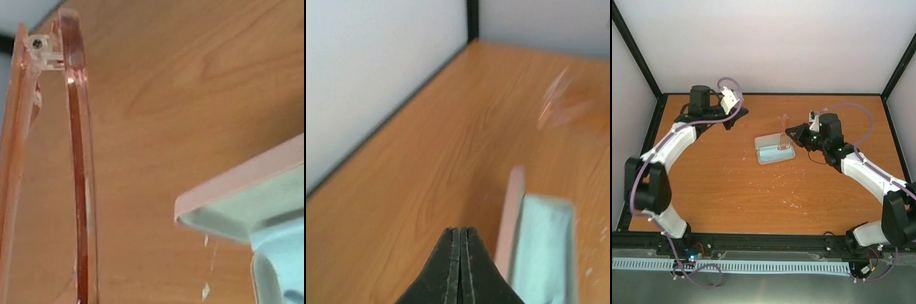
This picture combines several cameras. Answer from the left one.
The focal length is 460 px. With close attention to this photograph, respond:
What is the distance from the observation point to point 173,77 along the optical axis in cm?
42.6

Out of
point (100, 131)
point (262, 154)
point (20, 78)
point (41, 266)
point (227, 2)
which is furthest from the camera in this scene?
point (41, 266)

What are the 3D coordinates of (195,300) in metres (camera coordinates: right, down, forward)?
(0.033, 0.113, 0.353)

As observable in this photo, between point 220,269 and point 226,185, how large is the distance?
4.69 inches

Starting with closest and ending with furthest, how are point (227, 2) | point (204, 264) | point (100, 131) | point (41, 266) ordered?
1. point (204, 264)
2. point (227, 2)
3. point (100, 131)
4. point (41, 266)

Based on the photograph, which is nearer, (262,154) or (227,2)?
(262,154)

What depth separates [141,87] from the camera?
0.46 metres

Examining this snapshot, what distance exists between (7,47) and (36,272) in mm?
424

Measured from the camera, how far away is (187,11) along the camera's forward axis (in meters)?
0.43

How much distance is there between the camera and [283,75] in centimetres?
33.1

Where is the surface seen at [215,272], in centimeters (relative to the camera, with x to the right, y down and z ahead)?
(4.6, 8.9, 34.3)

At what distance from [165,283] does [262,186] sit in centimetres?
18.1

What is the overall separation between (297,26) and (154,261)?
8.38 inches

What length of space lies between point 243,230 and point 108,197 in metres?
0.21

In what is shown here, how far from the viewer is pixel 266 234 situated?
0.915 feet

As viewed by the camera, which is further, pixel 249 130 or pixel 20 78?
pixel 249 130

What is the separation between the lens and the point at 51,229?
565mm

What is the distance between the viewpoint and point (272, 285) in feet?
0.96

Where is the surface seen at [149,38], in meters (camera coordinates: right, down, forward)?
(-0.004, -0.113, 0.468)

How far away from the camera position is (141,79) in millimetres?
464

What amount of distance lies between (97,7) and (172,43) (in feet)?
0.58

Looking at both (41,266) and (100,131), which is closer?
(100,131)

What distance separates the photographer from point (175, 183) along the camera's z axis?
39.6 centimetres
